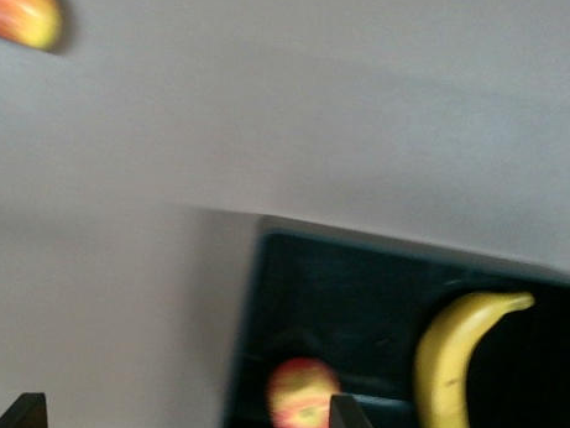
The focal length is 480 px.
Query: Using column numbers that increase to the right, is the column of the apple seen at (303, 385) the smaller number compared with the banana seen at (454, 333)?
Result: Yes
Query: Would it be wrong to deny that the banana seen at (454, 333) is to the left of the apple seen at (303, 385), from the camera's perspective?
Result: No
